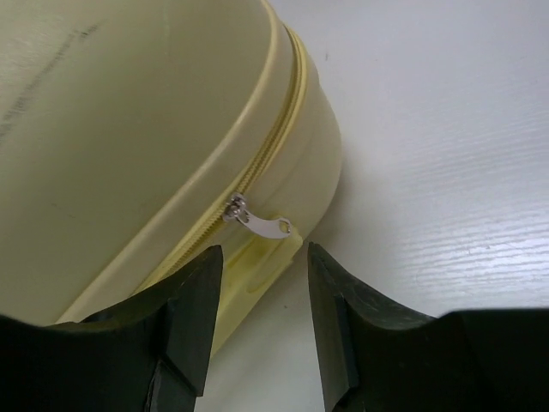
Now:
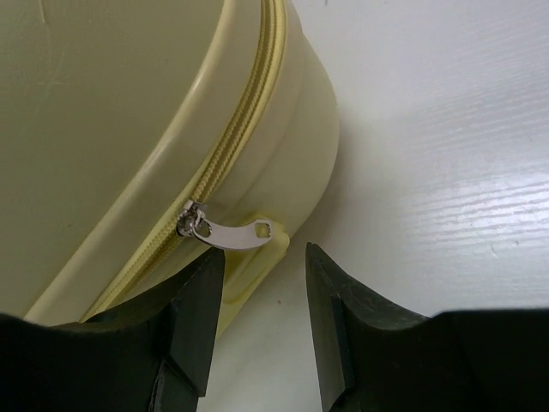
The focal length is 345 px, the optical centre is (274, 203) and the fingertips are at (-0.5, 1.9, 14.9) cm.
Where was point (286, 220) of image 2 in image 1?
[299, 225]
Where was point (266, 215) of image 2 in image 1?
[285, 217]
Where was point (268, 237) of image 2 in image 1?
[288, 233]
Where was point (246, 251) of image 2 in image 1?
[271, 242]
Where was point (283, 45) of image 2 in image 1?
[306, 86]
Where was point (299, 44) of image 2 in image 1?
[316, 89]
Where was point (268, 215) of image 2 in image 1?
[286, 217]
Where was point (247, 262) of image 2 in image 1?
[269, 253]
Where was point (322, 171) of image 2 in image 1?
[329, 185]
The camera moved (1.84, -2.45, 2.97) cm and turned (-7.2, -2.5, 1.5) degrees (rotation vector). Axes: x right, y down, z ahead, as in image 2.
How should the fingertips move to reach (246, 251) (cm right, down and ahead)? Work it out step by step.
In image 1: (271, 242)
Lens distortion: small
Corrected for the turn = (271, 242) rotated by (7.2, 2.5, -1.5) degrees = (286, 198)
Disparity in y = 198 − 251 = -53 px
Pixels from centre = 198 − 203 = -5 px
Depth = (focal length × move down − pixels from centre × move ahead) / disparity = (345 × (-2.45) − (-5) × 2.97) / (-53) = (-845.25 − (-14.85)) / (-53) = -830.4 / (-53) = 15.7 cm
Right of the camera = (x − centre x) × depth / focal length = (246 − 274) × 15.7 / 345 = -1.3 cm
Down from the camera = (y − centre y) × depth / focal length = (251 − 203) × 15.7 / 345 = 2.2 cm
Offset = (right, down, depth) − fingertips = (-1.3, 2.2, 15.7) − (-0.5, 1.9, 14.9) = (-0.8, 0.3, 0.8) cm
Between the fingers? yes
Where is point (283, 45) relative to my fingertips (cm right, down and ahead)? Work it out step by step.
In image 1: (306, 86)
Lens distortion: small
Corrected for the turn = (306, 86) rotated by (7.2, 2.5, -1.5) degrees = (320, 33)
Disparity in x = 320 − 283 = 37 px
Pixels from centre = 320 − 274 = 46 px
Depth = (focal length × move right − pixels from centre × move ahead) / disparity = (345 × 1.84 − 46 × 2.97) / 37 = (634.8 − 136.62) / 37 = 498.18 / 37 = 13.5 cm
Right of the camera = (x − centre x) × depth / focal length = (283 − 274) × 13.5 / 345 = 0.4 cm
Down from the camera = (y − centre y) × depth / focal length = (45 − 203) × 13.5 / 345 = -6.2 cm
Offset = (right, down, depth) − fingertips = (0.4, -6.2, 13.5) − (-0.5, 1.9, 14.9) = (0.9, -8.1, -1.4) cm
Between the fingers? no
